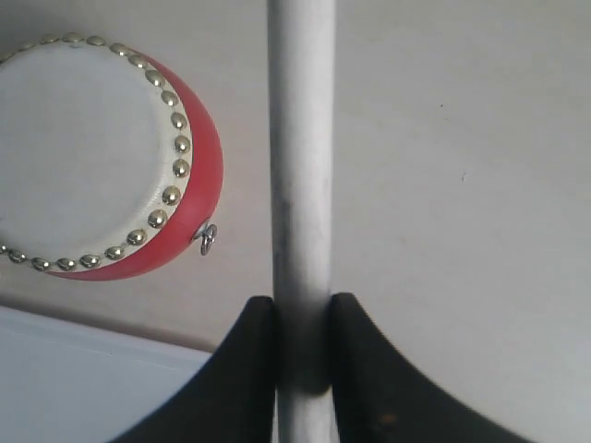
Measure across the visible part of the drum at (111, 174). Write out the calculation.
Real span ≈ 12.5 cm
Endpoints: (111, 42), (111, 279)
Apparent span = 279 - 42 = 237 px
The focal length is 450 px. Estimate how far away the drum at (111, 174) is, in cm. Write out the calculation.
Depth = focal length × real span / apparent span = 450 × 12.5 / 237 = 23.7 cm
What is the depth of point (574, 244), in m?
0.323
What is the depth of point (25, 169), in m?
0.224
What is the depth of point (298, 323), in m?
0.103
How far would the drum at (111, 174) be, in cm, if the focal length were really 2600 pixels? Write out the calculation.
Depth = focal length × real span / apparent span = 2600 × 12.5 / 237 = 137.1 cm
